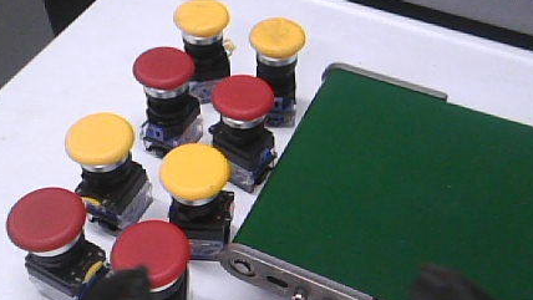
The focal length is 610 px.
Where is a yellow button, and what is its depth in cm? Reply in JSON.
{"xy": [194, 172], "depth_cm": 33.2}
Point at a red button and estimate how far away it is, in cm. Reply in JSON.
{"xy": [45, 222], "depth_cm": 30.8}
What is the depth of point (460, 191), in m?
0.34
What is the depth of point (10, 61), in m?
0.91
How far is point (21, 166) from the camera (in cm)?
42.7
